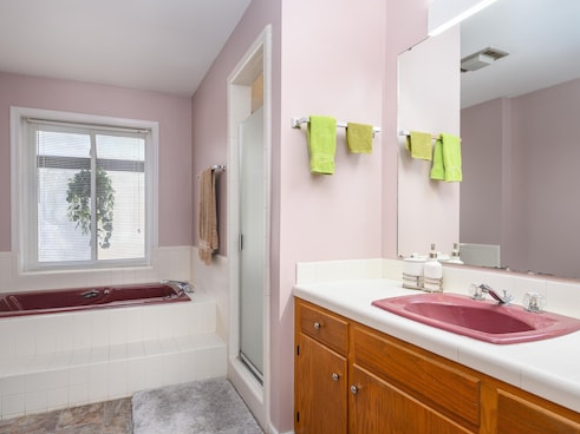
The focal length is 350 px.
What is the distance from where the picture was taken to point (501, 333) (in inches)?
50.8

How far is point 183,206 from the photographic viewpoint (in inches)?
153

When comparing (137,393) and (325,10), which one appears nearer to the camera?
(325,10)

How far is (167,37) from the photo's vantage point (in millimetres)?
2646

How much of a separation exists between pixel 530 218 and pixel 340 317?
0.84 meters

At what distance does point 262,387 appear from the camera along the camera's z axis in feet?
6.77

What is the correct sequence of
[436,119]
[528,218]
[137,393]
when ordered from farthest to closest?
[137,393] > [436,119] > [528,218]

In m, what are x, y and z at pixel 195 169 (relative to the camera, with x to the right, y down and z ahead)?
(-1.03, -0.52, 3.76)

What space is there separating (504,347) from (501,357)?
0.09 m

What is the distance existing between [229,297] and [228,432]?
0.88 m

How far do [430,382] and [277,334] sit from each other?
95cm

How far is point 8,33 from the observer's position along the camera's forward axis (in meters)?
2.53

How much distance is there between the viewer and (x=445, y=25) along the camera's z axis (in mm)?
1725

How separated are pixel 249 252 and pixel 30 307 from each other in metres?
2.27

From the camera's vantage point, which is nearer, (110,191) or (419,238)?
(419,238)

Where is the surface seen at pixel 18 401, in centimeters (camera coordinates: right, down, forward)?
(-171, 116, 208)

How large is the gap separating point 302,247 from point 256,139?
848 millimetres

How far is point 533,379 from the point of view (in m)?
0.77

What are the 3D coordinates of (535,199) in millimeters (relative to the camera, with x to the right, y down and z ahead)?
(943, -64, 1401)

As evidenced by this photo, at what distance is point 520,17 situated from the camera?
1.49 metres

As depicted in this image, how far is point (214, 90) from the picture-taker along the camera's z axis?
9.99 feet

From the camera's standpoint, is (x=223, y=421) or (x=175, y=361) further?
(x=175, y=361)

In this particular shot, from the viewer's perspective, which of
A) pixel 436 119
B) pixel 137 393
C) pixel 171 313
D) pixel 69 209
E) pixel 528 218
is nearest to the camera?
pixel 528 218
